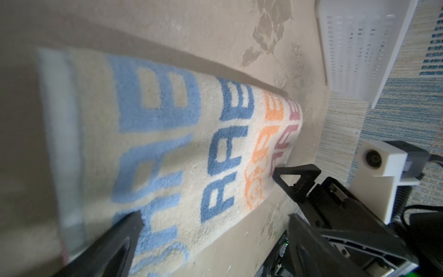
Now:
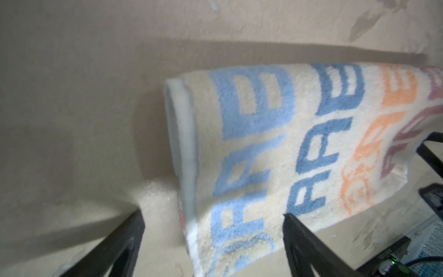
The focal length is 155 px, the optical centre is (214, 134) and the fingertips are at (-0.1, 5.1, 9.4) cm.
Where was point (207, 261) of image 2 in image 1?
out of view
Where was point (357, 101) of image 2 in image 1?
[249, 113]
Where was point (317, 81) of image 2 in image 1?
[220, 90]
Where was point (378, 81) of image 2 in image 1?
[262, 100]
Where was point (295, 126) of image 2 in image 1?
[202, 127]
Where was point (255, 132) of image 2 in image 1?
[159, 128]
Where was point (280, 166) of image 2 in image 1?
[192, 168]
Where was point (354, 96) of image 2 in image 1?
[247, 108]
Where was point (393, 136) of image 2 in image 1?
[274, 144]
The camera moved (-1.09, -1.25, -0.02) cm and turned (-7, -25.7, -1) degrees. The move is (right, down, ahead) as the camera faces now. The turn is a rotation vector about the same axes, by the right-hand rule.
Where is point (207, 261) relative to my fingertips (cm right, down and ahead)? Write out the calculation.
Match in image 1: out of view, so can't triangulate
Depth ≈ 11.1 cm
Right of the camera ≈ -0.5 cm
Down from the camera ≈ 8.5 cm
Offset = (right, down, depth) - fingertips = (-0.5, 8.5, 11.1) - (-0.1, 5.1, 9.4) = (-0.4, 3.4, 1.7) cm
Between the fingers? no
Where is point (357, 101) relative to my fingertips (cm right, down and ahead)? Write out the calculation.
Match in image 1: (249, 113)
Lens distortion: small
Corrected for the turn = (249, 113) rotated by (7, 25.7, 1) degrees = (340, 87)
Shift in x = 340 - 357 = -17 px
Pixels from centre = 340 - 214 = 126 px
Depth = (focal length × move right - pixels from centre × move ahead) / shift = (155 × (-1.09) - 126 × (-0.02)) / (-17) = (-168.95 - (-2.52)) / (-17) = -166.43 / (-17) = 9.8 cm
Right of the camera ≈ 9.0 cm
Down from the camera ≈ -1.9 cm
Offset = (right, down, depth) - fingertips = (9.0, -1.9, 9.8) - (-0.1, 5.1, 9.4) = (9.1, -7.0, 0.4) cm
Between the fingers? no
